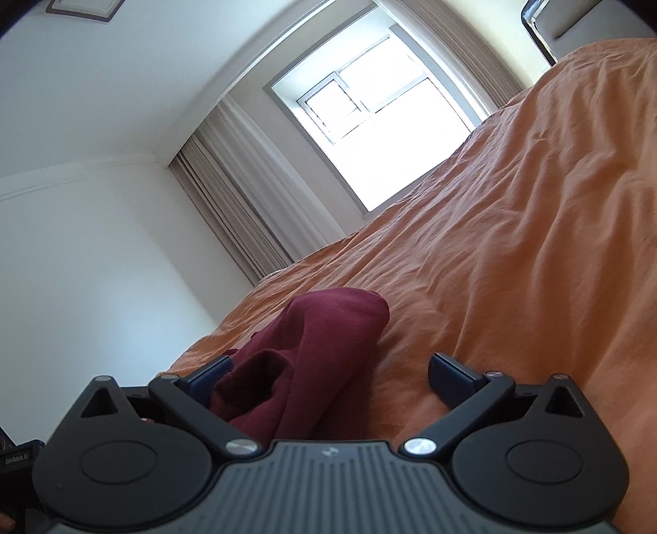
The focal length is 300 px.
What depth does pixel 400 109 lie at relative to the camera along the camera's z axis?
9.196 feet

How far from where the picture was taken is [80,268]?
1614mm

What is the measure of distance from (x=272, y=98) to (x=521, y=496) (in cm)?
322.5

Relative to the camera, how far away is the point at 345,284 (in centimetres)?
41.5

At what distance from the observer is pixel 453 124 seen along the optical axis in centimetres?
269.6

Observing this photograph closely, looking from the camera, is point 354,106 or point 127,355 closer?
point 127,355

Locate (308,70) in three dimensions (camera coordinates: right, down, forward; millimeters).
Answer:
(-252, -2241, 2624)

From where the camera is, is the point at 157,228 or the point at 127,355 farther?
the point at 157,228

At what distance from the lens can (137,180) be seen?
8.091ft

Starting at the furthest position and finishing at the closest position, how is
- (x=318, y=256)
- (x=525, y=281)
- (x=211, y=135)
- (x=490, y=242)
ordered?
(x=211, y=135)
(x=318, y=256)
(x=490, y=242)
(x=525, y=281)

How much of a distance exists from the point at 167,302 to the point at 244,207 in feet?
4.17

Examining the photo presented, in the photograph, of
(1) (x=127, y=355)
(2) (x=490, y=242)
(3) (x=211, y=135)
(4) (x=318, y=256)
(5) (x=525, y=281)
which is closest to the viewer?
(5) (x=525, y=281)

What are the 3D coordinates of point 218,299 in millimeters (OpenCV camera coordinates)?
(-1050, 138, 2697)

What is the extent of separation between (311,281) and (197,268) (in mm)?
2448

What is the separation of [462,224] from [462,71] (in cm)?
258.0

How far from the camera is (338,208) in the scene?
283.7 cm

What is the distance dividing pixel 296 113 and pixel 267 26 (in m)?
0.98

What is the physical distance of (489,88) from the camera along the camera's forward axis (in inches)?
75.01

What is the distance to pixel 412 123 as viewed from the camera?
110.83 inches

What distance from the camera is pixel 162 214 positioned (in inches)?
101.99

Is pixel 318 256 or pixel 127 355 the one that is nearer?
pixel 318 256

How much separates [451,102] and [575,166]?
313.4cm

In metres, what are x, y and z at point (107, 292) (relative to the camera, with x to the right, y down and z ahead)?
(-1.604, 0.056, 1.752)
